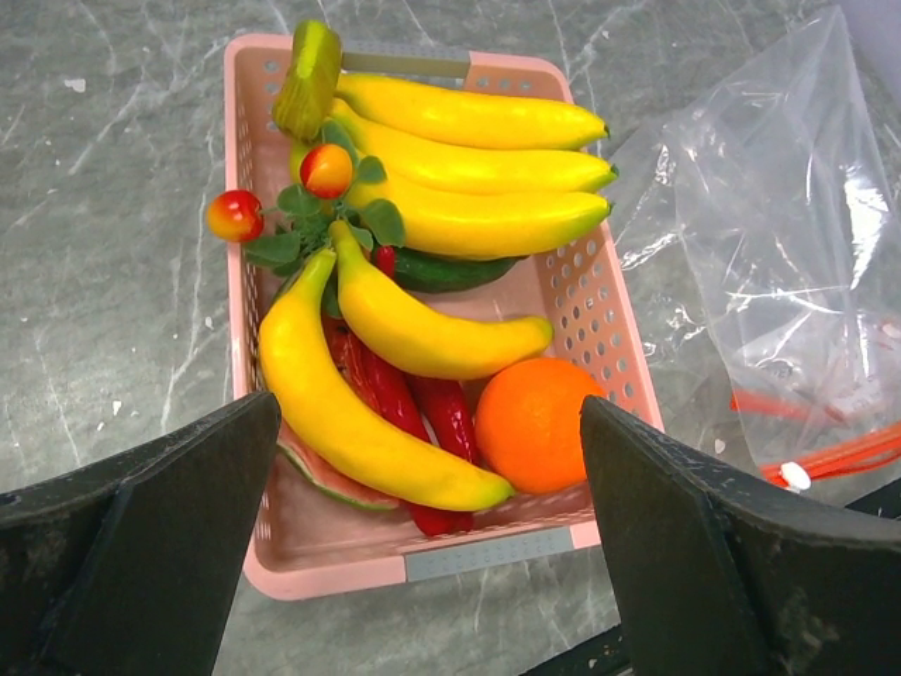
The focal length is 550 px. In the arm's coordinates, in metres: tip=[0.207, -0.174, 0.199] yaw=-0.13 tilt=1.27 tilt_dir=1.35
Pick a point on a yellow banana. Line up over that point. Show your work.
Yellow banana: at (361, 444)
Spot straight below the gripper: (380, 475)
Error right in the picture ≈ -0.010 m
Error up in the picture ≈ 0.014 m
Picture right, in the arm's axes = (cos(yaw), sin(yaw)) = (cos(-0.13), sin(-0.13)) = (0.992, -0.130)
Picture up, in the arm's axes = (-sin(yaw), cos(yaw)) = (0.130, 0.992)
Move = error right × picture right + error up × picture up = -0.010 × (0.992, -0.130) + 0.014 × (0.130, 0.992) = (-0.008, 0.015) m
Target = tip + move = (0.207, -0.174) + (-0.008, 0.015) = (0.199, -0.159) m
Length of the move = √((-0.008)² + 0.015²) = 0.017 m
Lined up before moving (within 0.02 m)? 0.017 < 0.02, so yes
